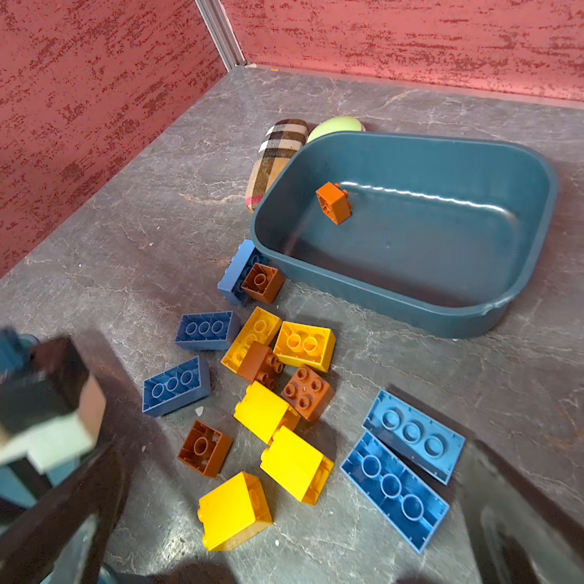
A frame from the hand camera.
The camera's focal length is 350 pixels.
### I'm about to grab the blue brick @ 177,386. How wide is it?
roughly 0.040 meters

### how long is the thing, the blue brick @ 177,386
roughly 0.072 meters

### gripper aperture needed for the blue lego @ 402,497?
roughly 0.033 meters

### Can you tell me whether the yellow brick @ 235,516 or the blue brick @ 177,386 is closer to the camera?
the yellow brick

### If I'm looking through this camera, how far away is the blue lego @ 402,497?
roughly 0.228 meters

